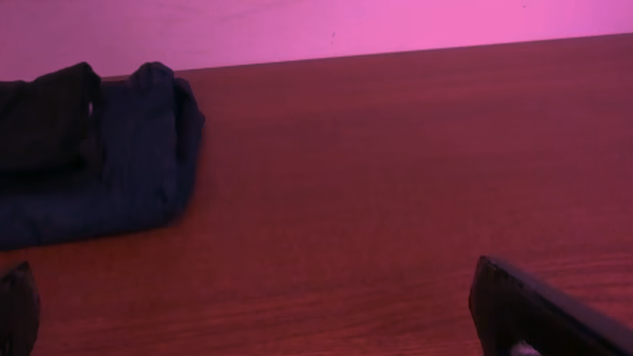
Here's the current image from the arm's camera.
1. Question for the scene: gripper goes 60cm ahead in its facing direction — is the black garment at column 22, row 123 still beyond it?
No
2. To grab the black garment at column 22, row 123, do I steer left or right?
Left
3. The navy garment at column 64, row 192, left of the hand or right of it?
Left
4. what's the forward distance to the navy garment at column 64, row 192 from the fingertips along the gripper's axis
Approximately 21.1cm
